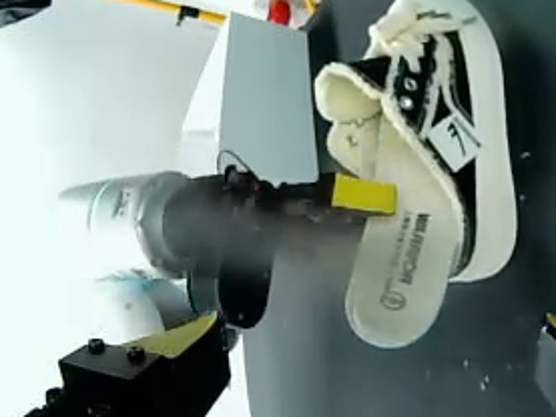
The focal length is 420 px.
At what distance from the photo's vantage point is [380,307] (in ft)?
0.816

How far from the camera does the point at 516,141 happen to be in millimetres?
269

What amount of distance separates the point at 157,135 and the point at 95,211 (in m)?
1.518

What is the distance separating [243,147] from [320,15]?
0.275 meters

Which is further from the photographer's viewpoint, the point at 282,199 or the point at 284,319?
the point at 284,319

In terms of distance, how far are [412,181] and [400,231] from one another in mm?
33

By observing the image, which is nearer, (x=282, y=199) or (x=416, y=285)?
(x=416, y=285)

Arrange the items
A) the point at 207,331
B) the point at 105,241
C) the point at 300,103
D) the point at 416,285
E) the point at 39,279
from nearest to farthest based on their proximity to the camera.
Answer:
the point at 207,331 < the point at 416,285 < the point at 105,241 < the point at 300,103 < the point at 39,279

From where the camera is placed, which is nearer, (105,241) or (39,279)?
(105,241)

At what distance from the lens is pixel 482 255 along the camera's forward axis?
0.785 ft

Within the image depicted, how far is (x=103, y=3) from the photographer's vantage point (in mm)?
1849

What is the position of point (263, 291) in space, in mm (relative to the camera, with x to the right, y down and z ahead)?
(-13, 65, 330)

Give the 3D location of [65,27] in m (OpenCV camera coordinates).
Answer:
(-1.096, -0.829, 1.759)

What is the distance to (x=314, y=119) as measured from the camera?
612 millimetres

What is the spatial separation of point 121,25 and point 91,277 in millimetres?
1839

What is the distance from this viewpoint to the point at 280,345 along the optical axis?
25.94 inches

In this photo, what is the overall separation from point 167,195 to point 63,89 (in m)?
1.699

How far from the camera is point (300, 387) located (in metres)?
0.586

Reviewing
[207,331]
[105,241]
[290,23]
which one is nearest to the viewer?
[207,331]

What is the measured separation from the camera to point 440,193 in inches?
9.73

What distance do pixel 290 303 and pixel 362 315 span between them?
38.5 cm

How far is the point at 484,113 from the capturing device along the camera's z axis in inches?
9.32

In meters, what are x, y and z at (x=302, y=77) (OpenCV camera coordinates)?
(0.033, -0.202, 0.636)
